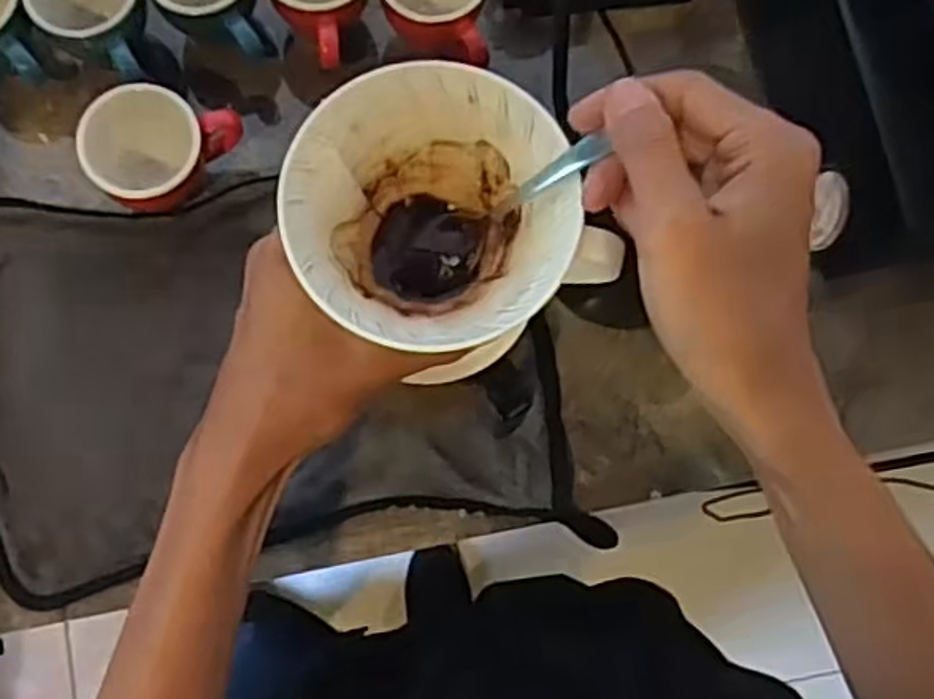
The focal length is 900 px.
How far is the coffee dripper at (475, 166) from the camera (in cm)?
37.9
